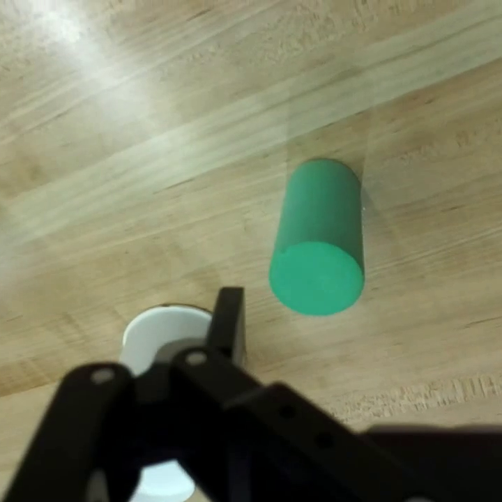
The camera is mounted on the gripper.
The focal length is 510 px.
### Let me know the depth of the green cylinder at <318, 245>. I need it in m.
0.190

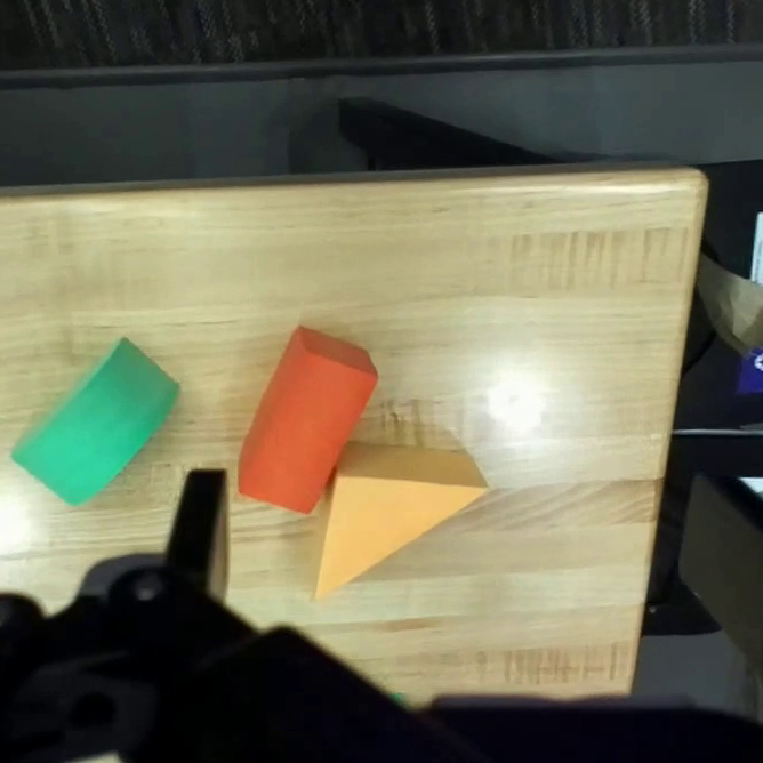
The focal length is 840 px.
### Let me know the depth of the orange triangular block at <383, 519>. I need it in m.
0.391

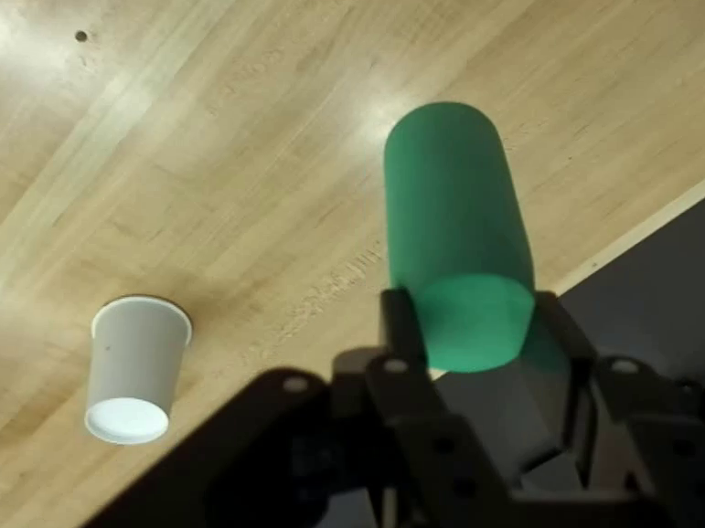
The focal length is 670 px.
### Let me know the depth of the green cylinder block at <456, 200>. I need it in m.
0.173

